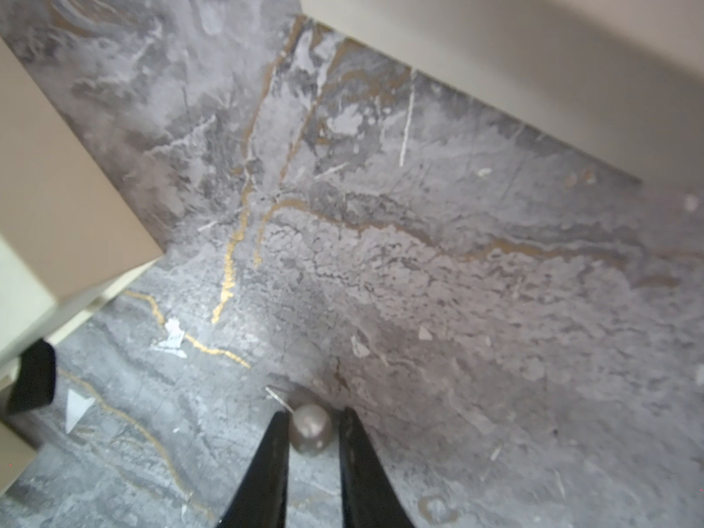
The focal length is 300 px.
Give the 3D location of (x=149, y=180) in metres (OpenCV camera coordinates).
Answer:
(-0.059, -0.022, 0.078)

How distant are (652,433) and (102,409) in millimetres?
180

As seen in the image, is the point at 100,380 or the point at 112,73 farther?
the point at 100,380

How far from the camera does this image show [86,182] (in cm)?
7.0

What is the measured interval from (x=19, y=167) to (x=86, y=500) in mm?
125

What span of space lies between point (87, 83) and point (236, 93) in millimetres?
42

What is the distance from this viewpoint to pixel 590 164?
0.08 m

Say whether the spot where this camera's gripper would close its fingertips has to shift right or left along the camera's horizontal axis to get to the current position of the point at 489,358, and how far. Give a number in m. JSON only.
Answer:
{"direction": "right", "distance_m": 0.052}

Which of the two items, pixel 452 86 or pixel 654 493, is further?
pixel 654 493

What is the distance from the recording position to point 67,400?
0.10 meters

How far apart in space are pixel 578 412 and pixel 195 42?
0.483 ft

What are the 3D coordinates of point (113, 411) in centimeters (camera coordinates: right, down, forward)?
(-8.6, 5.0, 9.7)

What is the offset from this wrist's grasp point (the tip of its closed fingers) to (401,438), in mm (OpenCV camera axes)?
(27, 4, 6)

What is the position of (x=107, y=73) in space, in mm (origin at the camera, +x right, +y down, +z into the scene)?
(-66, -48, 71)

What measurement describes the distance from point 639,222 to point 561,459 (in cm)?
7.1

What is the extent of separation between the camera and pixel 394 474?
0.343 feet

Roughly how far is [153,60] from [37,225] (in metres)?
0.05

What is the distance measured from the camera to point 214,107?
0.245ft

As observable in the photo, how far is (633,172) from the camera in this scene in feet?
0.27

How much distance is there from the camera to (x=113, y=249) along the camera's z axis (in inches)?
2.65

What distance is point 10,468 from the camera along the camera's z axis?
0.295 feet

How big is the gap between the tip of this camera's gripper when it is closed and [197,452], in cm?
4.8

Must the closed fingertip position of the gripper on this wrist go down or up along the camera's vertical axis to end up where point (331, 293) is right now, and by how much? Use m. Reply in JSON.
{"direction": "up", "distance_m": 0.042}

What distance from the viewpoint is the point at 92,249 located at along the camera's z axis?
2.44 inches

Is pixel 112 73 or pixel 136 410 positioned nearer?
pixel 112 73
